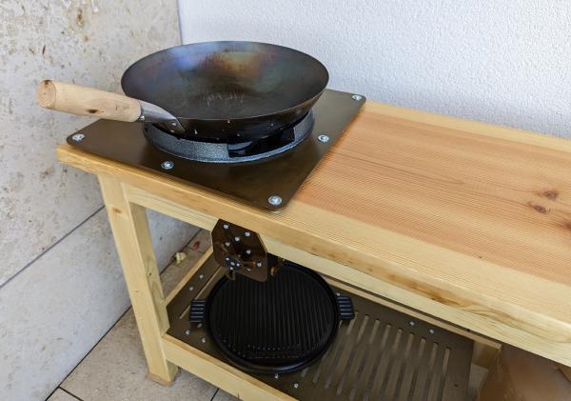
**Judging by depth only, is the cast iron burner ring at 230,150 nearer to the viewer than the cast iron grill plate at 273,319?**
yes

**The wok at 205,90 vs the black steel plate at 230,175, which is nearer the lens?**
black steel plate

**Which is closer to the camera if you compare the surface at 319,319 and the surface at 531,325?**
surface at 531,325

**whats closer to the camera the surface at 435,227 or the surface at 236,330**
surface at 435,227

